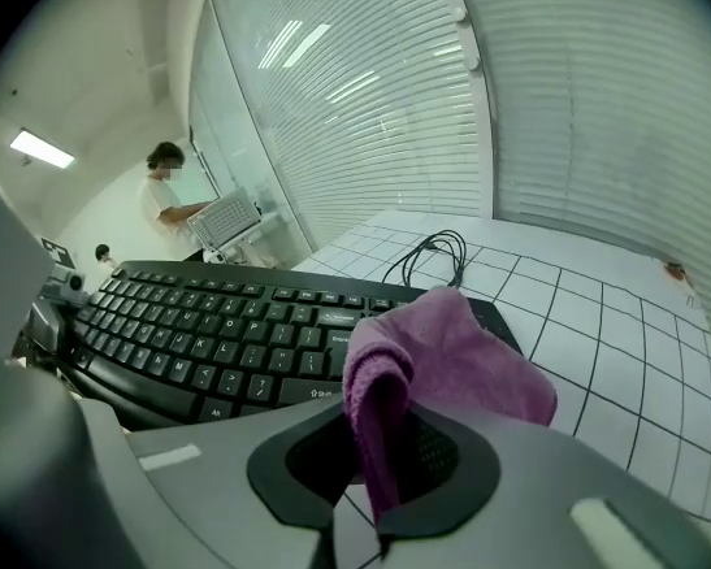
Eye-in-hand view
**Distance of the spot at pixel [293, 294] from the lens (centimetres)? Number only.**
16.5

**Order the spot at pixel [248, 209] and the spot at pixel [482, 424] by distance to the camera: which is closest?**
spot at pixel [482, 424]

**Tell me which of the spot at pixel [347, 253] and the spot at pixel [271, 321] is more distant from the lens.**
spot at pixel [347, 253]

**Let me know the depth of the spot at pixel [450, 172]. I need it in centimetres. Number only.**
42.6

